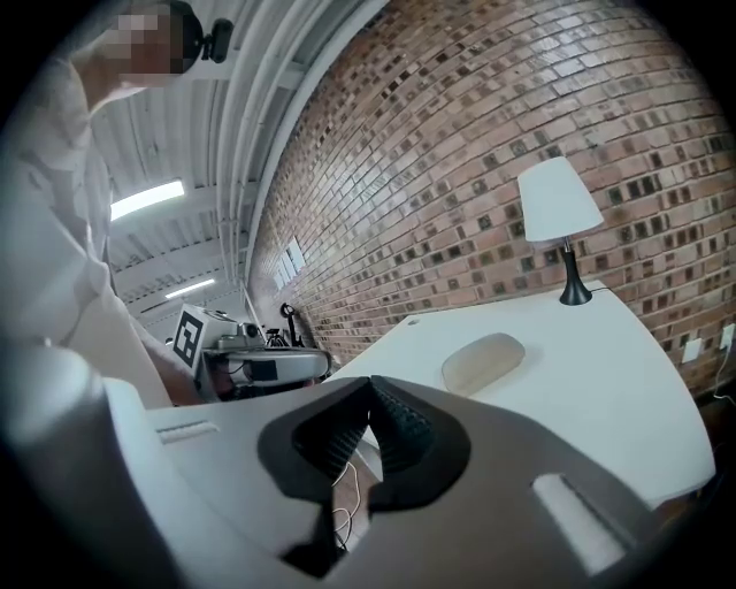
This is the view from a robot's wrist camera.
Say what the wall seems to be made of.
The wall seems to be made of reddish-brown bricks with some darker ones mixed in.

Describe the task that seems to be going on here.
A gripper seems to be positioned to handle the rounded beige object on the tabletop, though it isn't holding it yet.

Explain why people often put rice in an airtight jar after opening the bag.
An airtight jar keeps out moisture and insects, so the rice stays good for longer.

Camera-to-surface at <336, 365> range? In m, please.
1.79

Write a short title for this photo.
Gripper facing a white table

